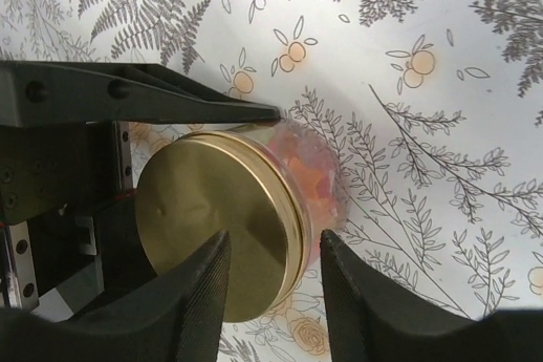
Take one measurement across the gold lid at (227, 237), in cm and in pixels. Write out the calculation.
Physical size: about 7.8 cm
Edges: (166, 145), (273, 305)
Size in pixels = sqrt((273 - 166)^2 + (305 - 145)^2) = 192 px
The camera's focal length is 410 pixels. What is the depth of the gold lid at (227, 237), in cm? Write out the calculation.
Depth = focal length * physical size / size in pixels = 410 * 7.8 / 192 = 16.7 cm
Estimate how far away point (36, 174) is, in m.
0.165
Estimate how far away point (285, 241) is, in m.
0.154
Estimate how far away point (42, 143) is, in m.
0.166
